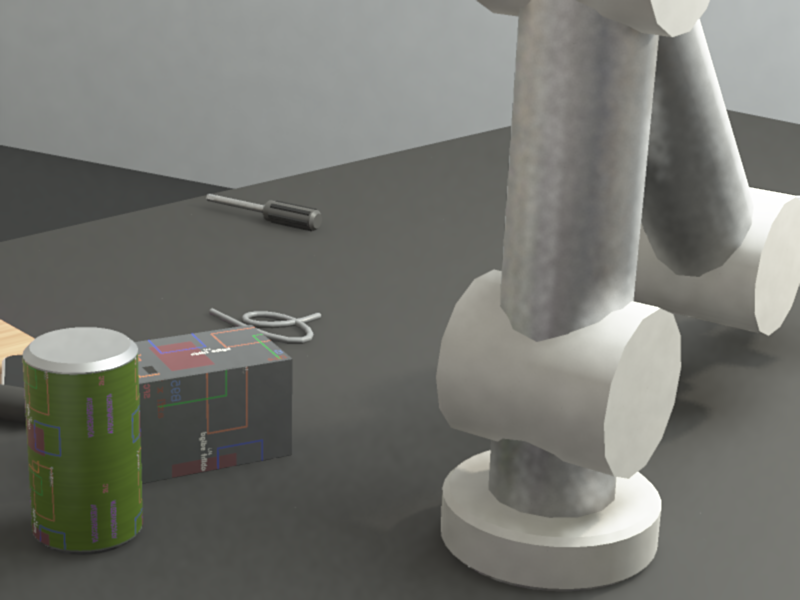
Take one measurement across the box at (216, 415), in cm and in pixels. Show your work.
Actual size ≈ 9.5 cm
Endpoints: (204, 332), (224, 467)
Apparent size = √((224 − 204)² + (467 − 332)²) = 136 px
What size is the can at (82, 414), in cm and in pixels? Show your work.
Actual size ≈ 13.4 cm
Endpoints: (78, 327), (90, 554)
Apparent size = √((90 − 78)² + (554 − 327)²) = 227 px
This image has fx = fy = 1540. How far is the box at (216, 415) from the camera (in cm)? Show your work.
Depth = focal length × actual size ÷ apparent size = 1540 × 9.5 ÷ 136 = 107.6 cm
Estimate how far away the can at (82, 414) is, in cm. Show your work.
Depth = focal length × actual size ÷ apparent size = 1540 × 13.4 ÷ 227 = 90.9 cm
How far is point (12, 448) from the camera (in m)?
1.043
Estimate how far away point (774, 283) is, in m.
1.090
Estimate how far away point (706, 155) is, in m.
0.962
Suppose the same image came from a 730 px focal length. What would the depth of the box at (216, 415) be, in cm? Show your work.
Depth = focal length × actual size ÷ apparent size = 730 × 9.5 ÷ 136 = 51.0 cm
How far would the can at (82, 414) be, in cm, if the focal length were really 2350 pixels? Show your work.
Depth = focal length × actual size ÷ apparent size = 2350 × 13.4 ÷ 227 = 138.7 cm
